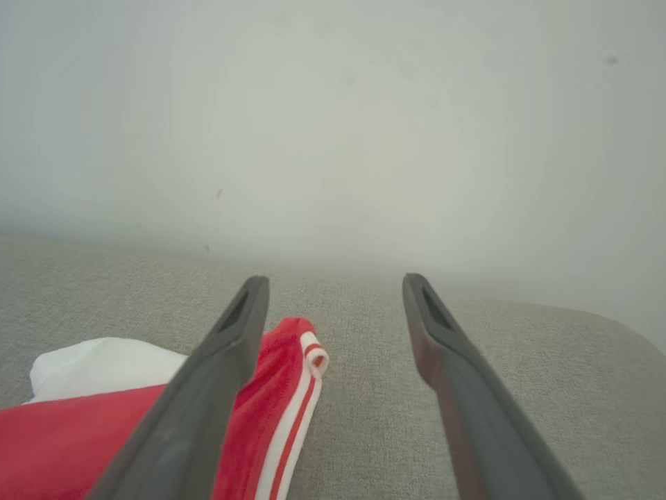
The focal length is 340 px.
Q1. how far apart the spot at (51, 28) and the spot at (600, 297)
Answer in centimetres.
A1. 72.7 cm

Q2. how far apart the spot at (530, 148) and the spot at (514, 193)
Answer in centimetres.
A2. 5.2 cm

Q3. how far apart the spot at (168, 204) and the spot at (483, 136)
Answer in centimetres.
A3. 38.8 cm

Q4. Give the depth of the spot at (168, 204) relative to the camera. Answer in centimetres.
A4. 45.3 cm

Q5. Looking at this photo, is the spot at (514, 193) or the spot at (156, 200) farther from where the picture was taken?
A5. The spot at (156, 200)

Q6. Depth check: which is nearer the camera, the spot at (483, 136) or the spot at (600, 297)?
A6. The spot at (483, 136)

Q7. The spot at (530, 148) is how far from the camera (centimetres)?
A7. 36.1 cm

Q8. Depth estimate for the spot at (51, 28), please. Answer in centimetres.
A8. 35.4 cm

